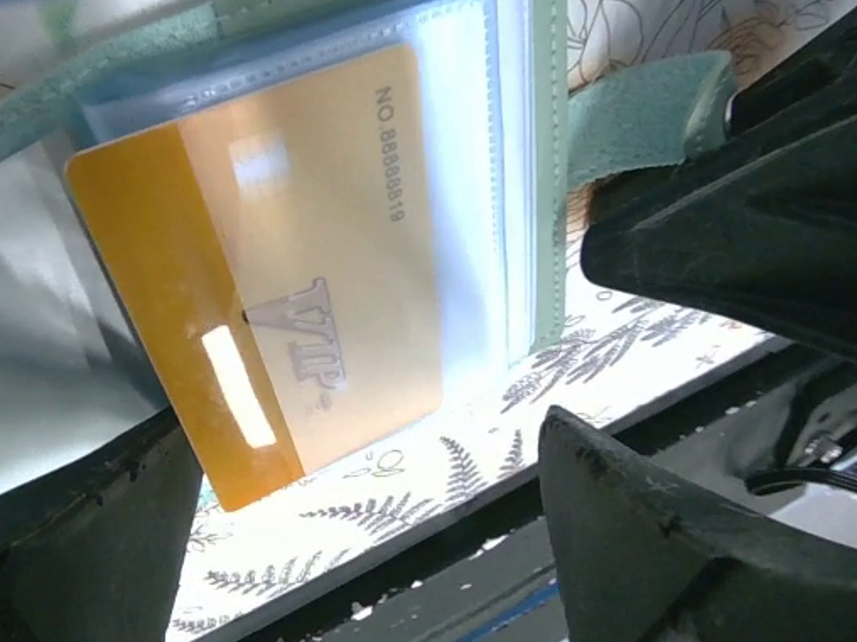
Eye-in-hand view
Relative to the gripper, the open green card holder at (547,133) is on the right.
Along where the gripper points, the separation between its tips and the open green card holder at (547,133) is 4 centimeters.
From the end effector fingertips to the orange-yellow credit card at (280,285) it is 4 centimeters.
